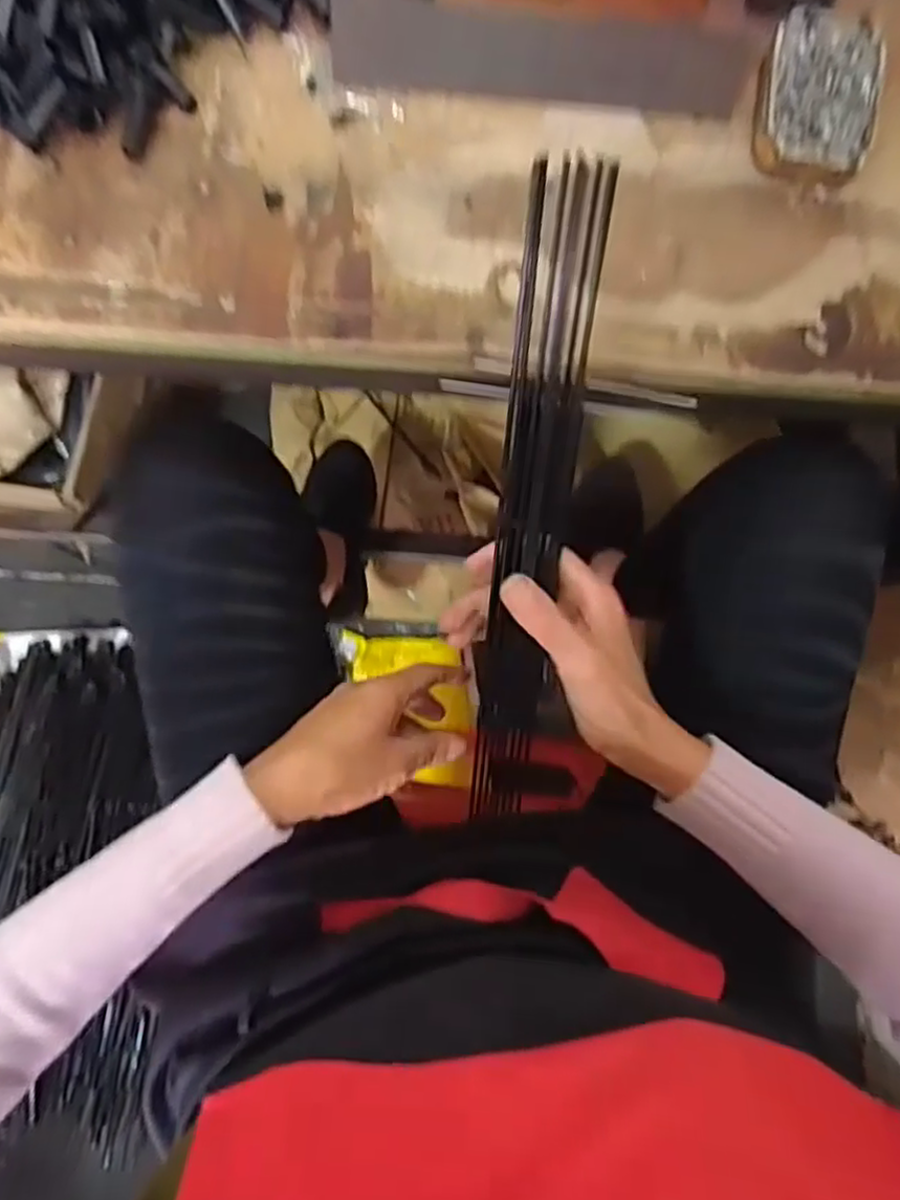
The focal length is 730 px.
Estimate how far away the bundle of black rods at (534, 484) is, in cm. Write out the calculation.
Opposite edges: (576, 153), (496, 815)
True span ~ 33.9 cm
Span in the image = sqrt((576 - 496)**2 + (815 - 153)**2) = 667 px
Depth = focal length * true span / span in the image = 730 * 33.9 / 667 = 37.1 cm
